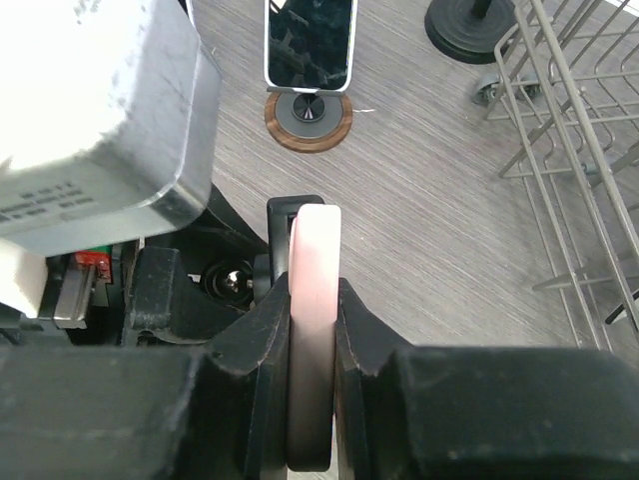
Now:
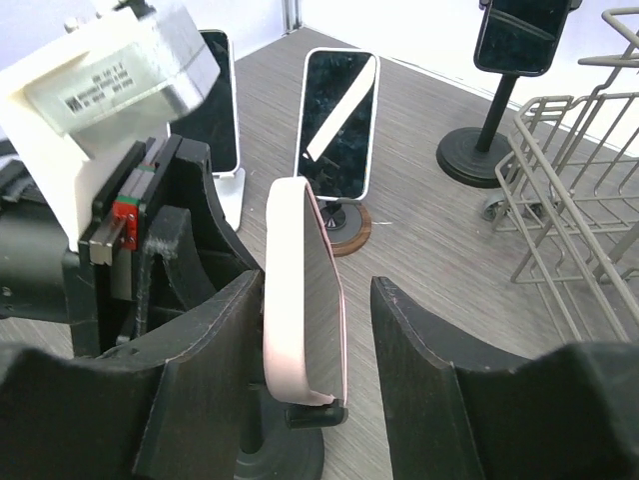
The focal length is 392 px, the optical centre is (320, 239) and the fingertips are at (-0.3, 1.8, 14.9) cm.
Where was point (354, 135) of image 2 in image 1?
[334, 9]
